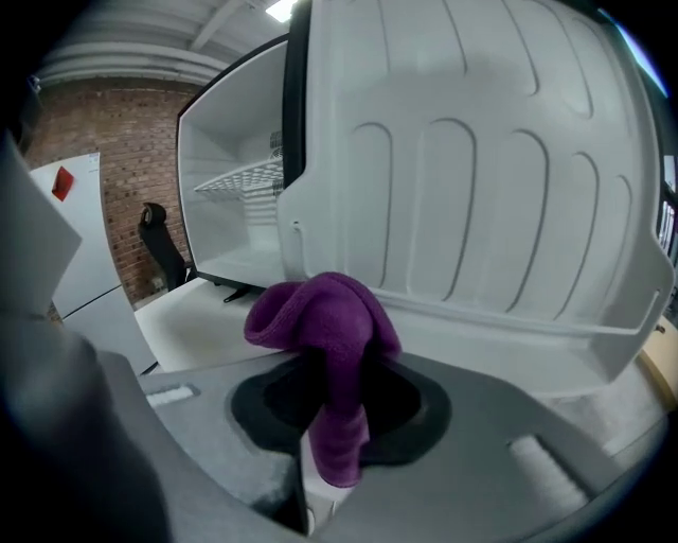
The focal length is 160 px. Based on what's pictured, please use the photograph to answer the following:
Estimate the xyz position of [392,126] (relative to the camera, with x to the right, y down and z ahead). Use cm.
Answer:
(3.6, -10.2, 9.0)

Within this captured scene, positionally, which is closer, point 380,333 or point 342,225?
point 380,333

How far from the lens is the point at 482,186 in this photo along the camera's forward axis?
0.081 metres

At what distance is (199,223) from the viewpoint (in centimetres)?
32.7

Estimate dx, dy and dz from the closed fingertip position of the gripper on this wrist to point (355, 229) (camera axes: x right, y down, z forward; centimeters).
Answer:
(1.7, -8.5, 2.4)

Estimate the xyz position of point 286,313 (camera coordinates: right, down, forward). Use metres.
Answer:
(-0.034, 0.027, 0.090)

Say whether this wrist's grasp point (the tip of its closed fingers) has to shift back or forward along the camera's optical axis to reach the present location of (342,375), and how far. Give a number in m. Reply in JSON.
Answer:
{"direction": "back", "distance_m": 0.023}

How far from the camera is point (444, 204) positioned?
9.7 cm

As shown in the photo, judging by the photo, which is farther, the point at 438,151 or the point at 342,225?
the point at 342,225

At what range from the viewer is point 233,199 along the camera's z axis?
41.3cm

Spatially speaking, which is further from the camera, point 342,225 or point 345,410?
point 342,225

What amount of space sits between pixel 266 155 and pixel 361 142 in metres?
0.387

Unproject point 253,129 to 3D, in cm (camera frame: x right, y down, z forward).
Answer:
(-25.1, -38.9, 33.1)

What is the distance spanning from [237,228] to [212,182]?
18.9 centimetres

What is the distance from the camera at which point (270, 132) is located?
32.2 centimetres

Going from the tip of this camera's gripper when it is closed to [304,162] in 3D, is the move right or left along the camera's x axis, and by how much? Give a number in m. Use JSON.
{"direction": "left", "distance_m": 0.025}

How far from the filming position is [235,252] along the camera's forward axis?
44.1 cm

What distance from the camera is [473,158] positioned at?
0.077 meters

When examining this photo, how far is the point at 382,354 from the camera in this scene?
8.5 cm

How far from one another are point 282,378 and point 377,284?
106 millimetres

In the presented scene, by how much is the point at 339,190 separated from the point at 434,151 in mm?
77

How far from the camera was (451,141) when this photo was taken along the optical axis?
78mm

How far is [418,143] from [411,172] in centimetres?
2.2

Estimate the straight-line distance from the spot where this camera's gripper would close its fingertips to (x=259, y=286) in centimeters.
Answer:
23.2
